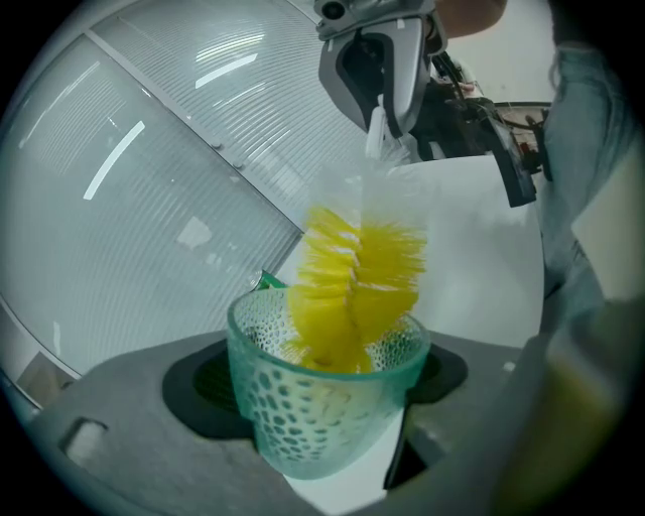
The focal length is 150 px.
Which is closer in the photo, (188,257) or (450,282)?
(450,282)

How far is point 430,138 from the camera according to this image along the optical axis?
2.292 ft

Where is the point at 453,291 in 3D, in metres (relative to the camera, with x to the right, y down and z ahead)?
(0.181, 0.054, 0.170)

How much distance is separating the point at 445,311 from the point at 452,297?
0.022 meters

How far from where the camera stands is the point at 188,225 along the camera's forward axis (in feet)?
1.221

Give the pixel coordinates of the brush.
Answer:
(354, 287)

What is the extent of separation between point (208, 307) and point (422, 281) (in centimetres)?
62.2

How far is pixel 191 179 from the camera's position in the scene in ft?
1.150

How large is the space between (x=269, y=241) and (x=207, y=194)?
0.268 meters

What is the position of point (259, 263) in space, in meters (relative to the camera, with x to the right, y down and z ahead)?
(-0.237, 0.038, 0.540)

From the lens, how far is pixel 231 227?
457mm

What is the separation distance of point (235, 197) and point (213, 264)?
0.236 meters

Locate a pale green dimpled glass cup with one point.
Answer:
(320,395)

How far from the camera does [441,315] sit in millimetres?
164

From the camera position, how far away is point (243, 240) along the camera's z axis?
1.609 feet

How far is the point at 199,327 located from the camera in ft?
1.387

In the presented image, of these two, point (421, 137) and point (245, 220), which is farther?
point (421, 137)

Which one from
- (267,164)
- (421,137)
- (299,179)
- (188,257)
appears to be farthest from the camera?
(421,137)

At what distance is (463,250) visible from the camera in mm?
187
